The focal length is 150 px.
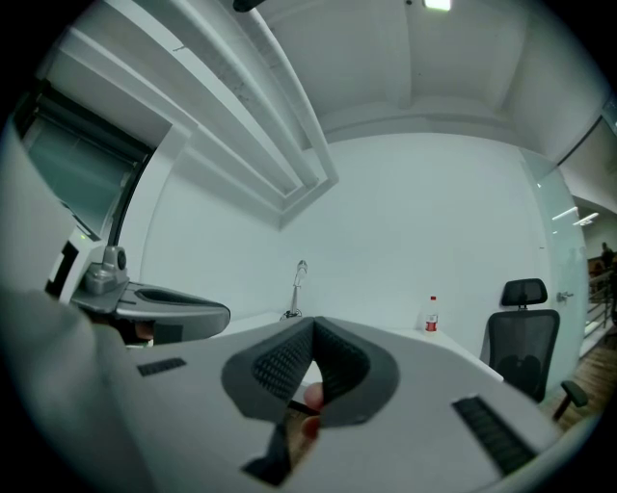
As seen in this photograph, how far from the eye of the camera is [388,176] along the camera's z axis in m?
1.010

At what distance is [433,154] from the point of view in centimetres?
89.1

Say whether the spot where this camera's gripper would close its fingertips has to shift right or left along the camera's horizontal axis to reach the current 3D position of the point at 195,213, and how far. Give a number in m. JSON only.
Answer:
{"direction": "left", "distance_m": 0.599}

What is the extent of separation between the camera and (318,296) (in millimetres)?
1017

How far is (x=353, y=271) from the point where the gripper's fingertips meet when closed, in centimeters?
91.5

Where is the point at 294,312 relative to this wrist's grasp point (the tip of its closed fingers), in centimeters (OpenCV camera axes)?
(-10.4, 39.5, 80.0)

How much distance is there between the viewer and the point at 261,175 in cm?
108.7

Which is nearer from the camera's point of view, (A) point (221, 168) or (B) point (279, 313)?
(A) point (221, 168)

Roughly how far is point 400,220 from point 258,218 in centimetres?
103.3

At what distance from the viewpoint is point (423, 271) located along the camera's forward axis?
78.3 cm

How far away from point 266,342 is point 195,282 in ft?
2.647

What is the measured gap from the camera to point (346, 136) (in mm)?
1466

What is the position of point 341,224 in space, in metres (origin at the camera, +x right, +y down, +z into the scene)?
(0.229, -0.150, 1.074)

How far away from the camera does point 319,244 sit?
111.1 centimetres

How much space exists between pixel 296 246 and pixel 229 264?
536mm

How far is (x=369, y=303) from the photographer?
0.872 metres

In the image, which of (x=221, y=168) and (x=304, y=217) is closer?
(x=221, y=168)

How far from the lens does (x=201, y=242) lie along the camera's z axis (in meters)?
0.663

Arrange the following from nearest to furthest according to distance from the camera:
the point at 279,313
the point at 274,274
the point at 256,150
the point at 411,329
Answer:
the point at 411,329 < the point at 256,150 < the point at 279,313 < the point at 274,274

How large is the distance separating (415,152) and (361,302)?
1299 mm

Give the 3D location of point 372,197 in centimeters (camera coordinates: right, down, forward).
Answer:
(46.4, -35.6, 102.6)

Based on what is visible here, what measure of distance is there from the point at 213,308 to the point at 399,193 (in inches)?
47.49

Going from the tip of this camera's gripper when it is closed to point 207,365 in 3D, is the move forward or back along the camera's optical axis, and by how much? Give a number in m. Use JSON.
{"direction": "back", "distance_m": 0.067}

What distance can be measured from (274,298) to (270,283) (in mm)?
132

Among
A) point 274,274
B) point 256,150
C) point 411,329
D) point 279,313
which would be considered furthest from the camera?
point 274,274

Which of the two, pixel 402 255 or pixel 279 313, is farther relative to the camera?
pixel 279 313

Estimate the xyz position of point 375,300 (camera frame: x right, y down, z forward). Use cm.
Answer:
(41.4, 36.3, 86.1)
